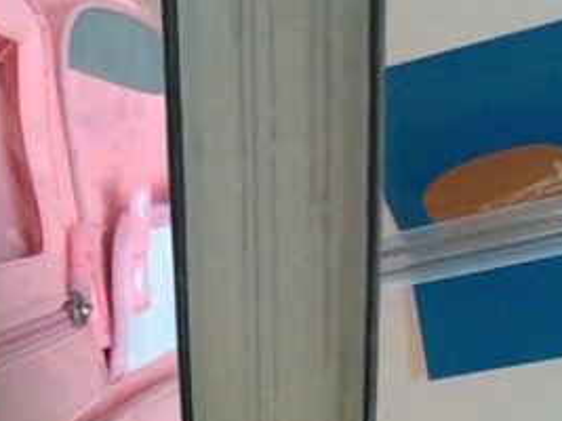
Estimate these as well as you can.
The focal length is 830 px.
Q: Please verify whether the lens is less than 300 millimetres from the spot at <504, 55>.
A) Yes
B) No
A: B)
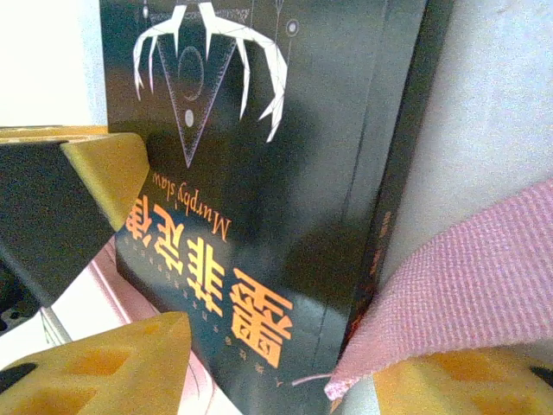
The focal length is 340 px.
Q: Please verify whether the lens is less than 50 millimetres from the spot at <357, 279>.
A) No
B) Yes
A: A)
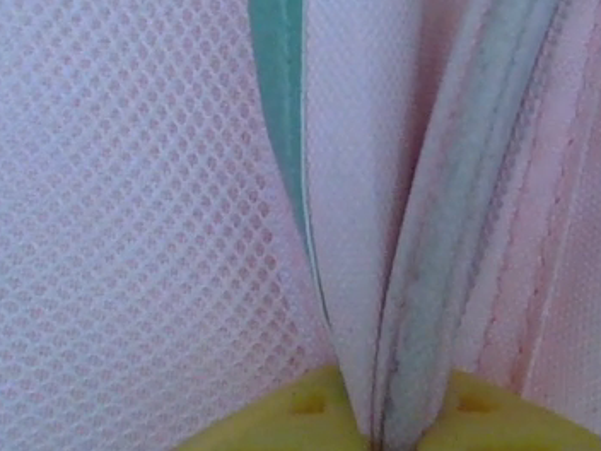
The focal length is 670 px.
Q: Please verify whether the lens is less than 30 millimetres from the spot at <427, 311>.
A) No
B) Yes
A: A)
